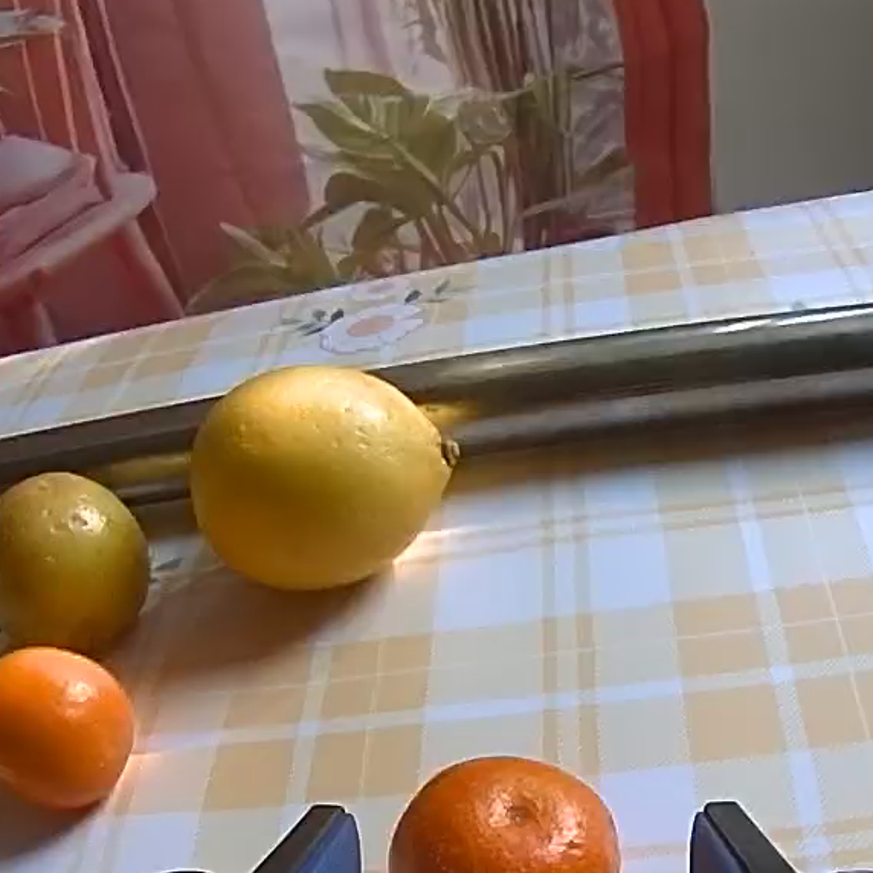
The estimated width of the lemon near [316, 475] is 5.8 cm.
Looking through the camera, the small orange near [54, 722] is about 23.0 cm away.
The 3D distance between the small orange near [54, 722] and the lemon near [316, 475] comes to 8.2 cm.
